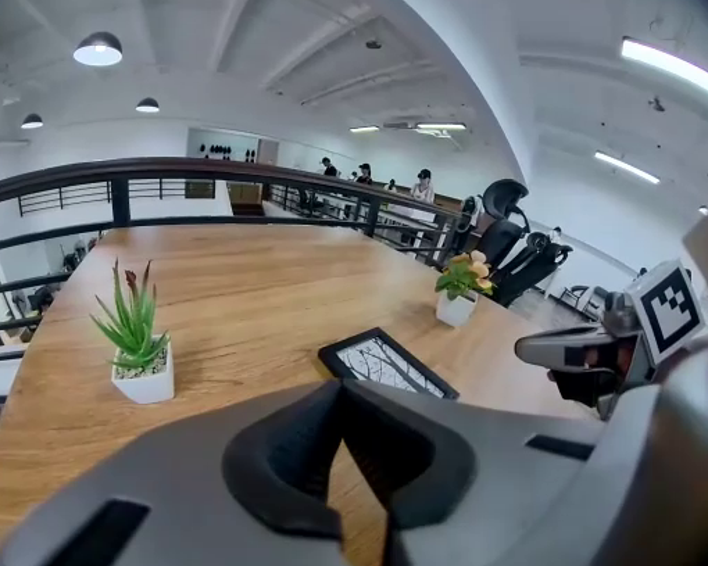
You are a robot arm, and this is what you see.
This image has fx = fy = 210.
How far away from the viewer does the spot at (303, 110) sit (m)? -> 4.524 meters
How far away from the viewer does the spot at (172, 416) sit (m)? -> 0.129 meters
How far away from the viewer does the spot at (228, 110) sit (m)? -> 3.597 meters
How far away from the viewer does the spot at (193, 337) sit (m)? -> 0.214 meters
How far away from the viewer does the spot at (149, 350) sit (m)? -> 0.122 meters
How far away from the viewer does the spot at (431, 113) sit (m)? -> 3.666 meters
